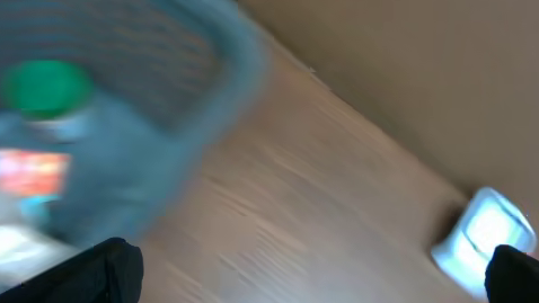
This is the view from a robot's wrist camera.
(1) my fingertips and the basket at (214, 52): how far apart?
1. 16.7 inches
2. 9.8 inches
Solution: 2. 9.8 inches
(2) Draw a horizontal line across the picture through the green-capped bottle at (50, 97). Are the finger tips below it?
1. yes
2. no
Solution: 1. yes
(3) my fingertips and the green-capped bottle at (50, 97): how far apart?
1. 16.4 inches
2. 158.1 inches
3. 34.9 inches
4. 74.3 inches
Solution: 1. 16.4 inches
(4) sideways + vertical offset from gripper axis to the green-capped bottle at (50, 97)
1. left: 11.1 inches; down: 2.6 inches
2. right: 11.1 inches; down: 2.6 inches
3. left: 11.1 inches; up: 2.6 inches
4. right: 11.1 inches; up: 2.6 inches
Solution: 1. left: 11.1 inches; down: 2.6 inches
